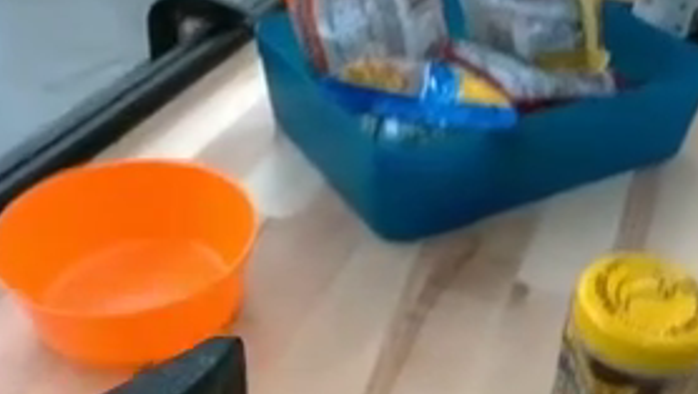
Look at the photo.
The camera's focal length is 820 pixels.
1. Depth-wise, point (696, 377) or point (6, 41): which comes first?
point (696, 377)
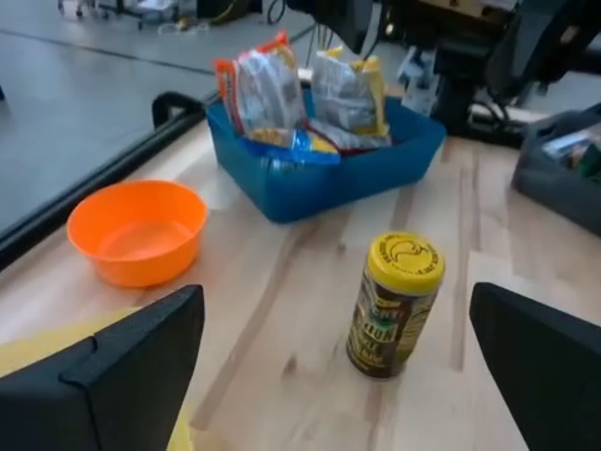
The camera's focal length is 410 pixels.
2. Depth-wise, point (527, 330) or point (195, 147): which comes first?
point (527, 330)
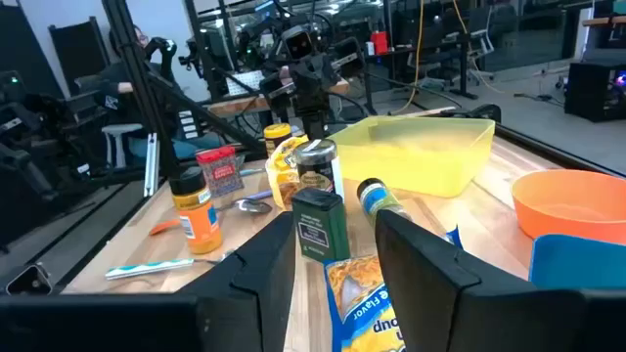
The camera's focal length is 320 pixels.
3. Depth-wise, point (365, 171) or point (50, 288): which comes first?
point (50, 288)
